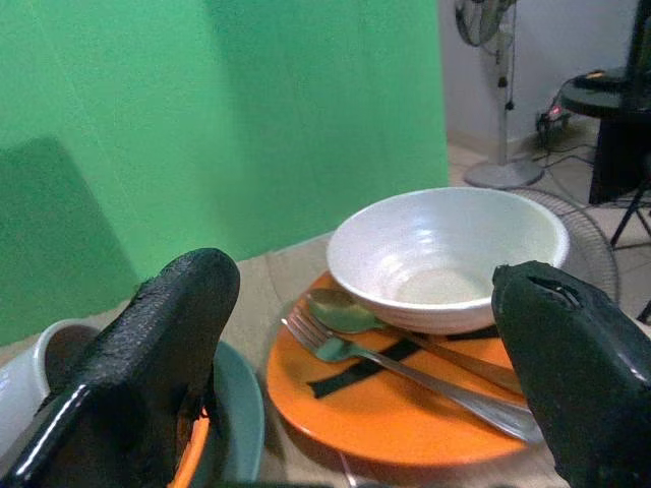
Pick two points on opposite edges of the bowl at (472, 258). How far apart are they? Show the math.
True span ~ 14.5 cm
Opposite edges: (330, 270), (568, 250)
Span in the image = sqrt((568 - 330)**2 + (270 - 250)**2) = 239 px
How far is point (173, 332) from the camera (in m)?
0.067
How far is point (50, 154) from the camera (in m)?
0.356
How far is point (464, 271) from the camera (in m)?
0.332
